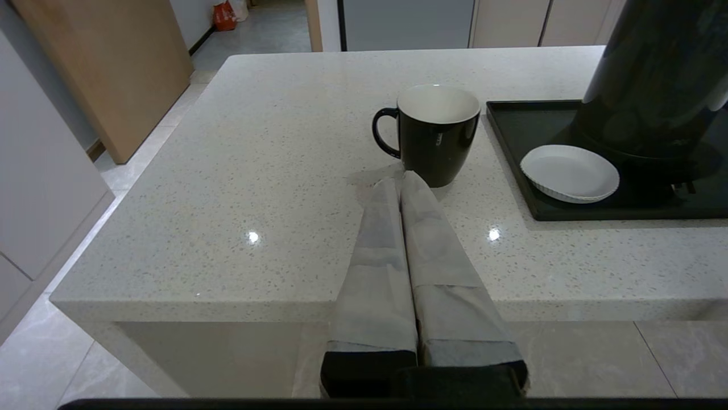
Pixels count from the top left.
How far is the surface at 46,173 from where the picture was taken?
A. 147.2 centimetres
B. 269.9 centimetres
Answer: A. 147.2 centimetres
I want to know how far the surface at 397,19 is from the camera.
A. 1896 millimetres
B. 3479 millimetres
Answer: A. 1896 millimetres
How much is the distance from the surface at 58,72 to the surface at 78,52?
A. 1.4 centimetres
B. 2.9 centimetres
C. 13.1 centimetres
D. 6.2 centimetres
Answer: C. 13.1 centimetres
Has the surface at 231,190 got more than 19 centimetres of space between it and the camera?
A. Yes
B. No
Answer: A. Yes
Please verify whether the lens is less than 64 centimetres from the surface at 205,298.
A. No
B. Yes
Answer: B. Yes
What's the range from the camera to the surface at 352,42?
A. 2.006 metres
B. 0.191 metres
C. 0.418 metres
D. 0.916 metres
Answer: A. 2.006 metres
